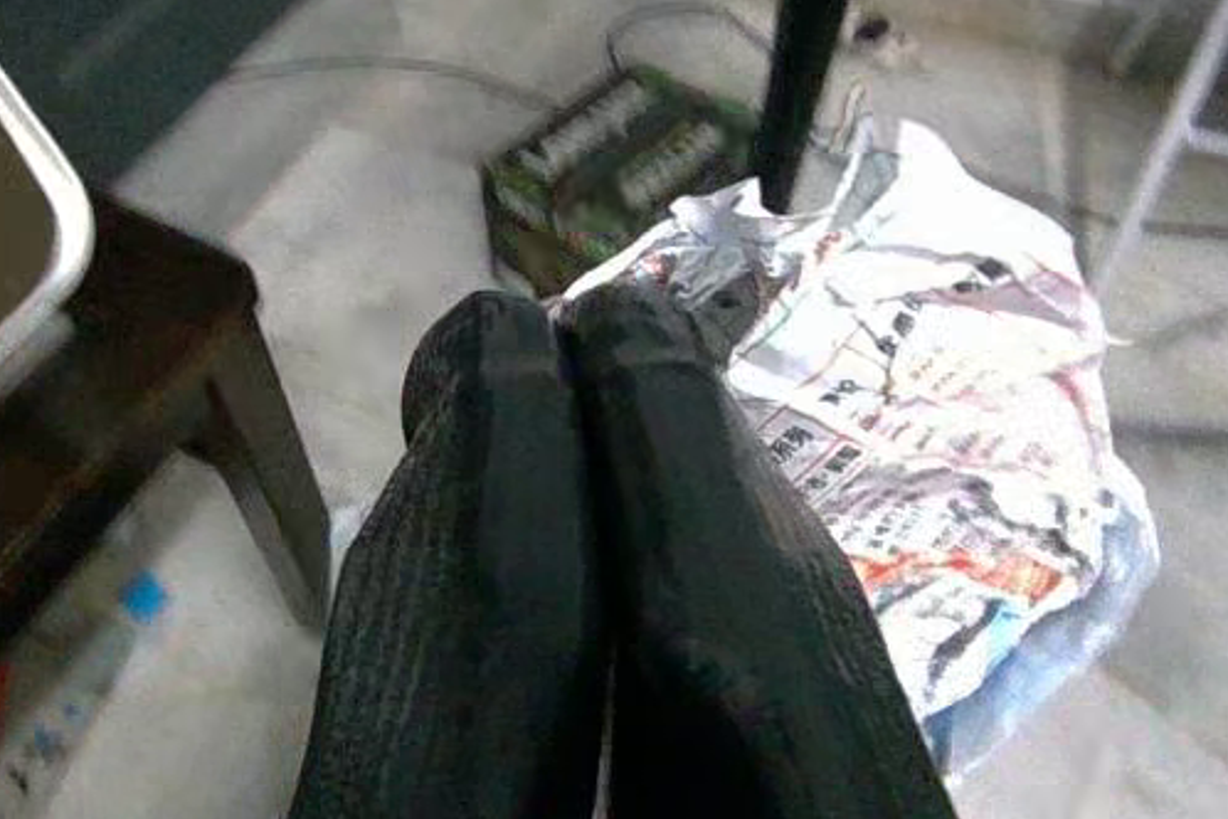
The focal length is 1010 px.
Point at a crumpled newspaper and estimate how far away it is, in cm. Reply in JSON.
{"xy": [923, 349], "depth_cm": 11.4}
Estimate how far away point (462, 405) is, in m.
0.073
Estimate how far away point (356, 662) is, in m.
0.061
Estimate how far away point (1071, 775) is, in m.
0.689
